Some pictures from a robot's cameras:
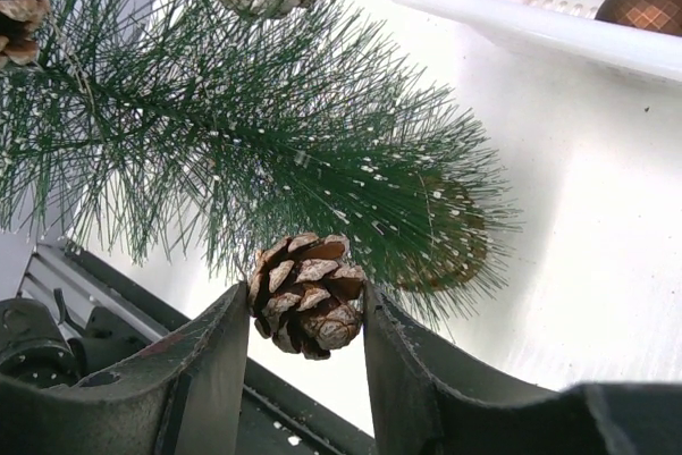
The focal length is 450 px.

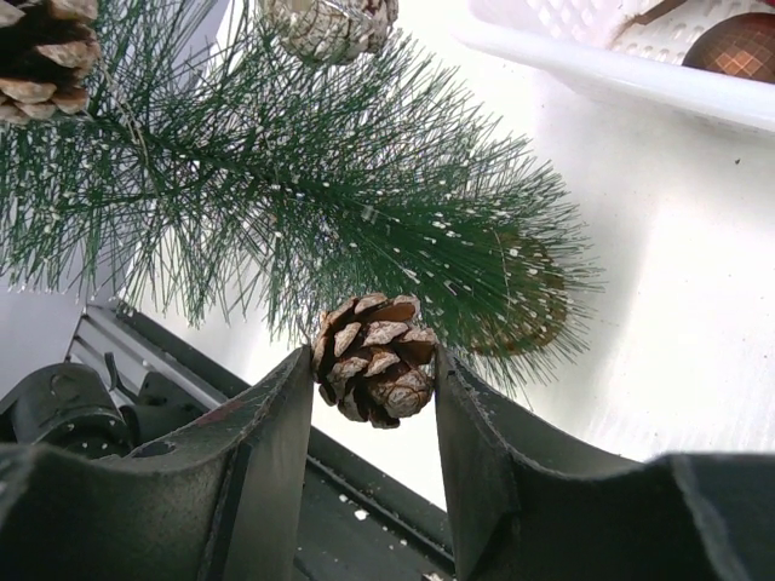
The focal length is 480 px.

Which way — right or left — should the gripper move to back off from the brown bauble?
Left
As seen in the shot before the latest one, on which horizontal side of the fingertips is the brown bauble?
Right
